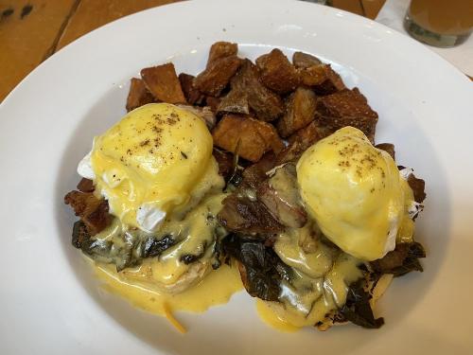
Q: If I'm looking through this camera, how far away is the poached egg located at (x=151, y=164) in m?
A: around 0.356 m
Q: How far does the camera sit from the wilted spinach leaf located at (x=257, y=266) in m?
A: around 0.362 m
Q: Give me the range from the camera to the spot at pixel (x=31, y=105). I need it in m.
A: around 0.404 m
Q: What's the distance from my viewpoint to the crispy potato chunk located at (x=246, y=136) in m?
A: around 0.401 m
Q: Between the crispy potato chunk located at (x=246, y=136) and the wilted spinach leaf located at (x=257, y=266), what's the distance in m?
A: around 0.080 m
